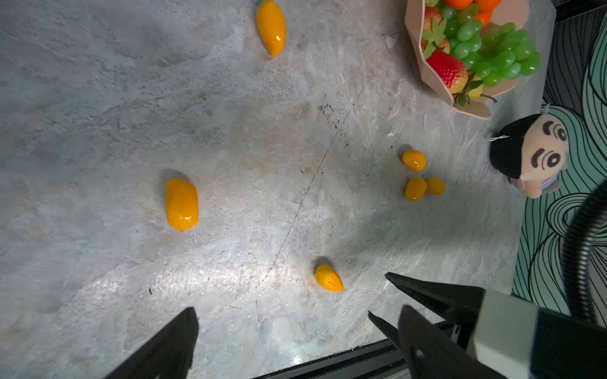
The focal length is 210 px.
Question: If this photo were cropped to just its right half, would most of the small yellow-orange oval fruit seen at (182, 196) survive the crop?
Answer: no

Question: If the camera pans left, does the small yellow-orange oval fruit seen at (182, 196) leave the frame earlier or later than whatever is at the centre right now?
Answer: later

Question: With scissors working down from the picture's top, which of the small yellow-orange oval fruit seen at (182, 196) or the longer yellow fruit seen at (270, 19) do they reach first?
Answer: the longer yellow fruit

